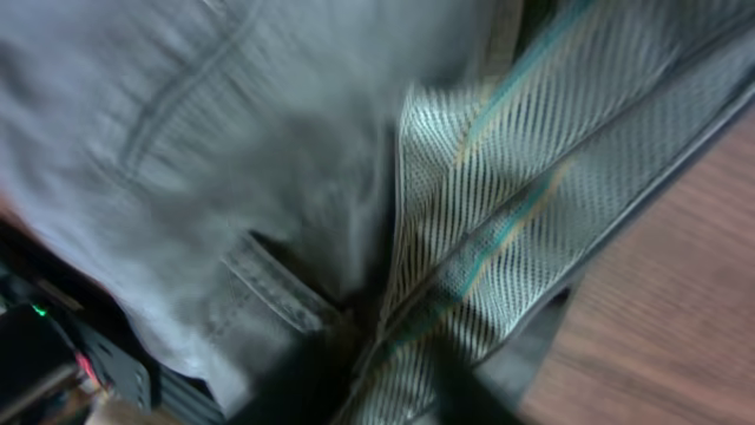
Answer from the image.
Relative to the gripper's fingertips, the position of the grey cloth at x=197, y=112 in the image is higher.
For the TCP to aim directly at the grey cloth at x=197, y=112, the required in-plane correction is 6 cm to the left and 5 cm up.
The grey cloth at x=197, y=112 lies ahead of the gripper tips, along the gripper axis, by 5 cm.
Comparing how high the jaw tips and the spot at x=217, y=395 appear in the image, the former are higher.
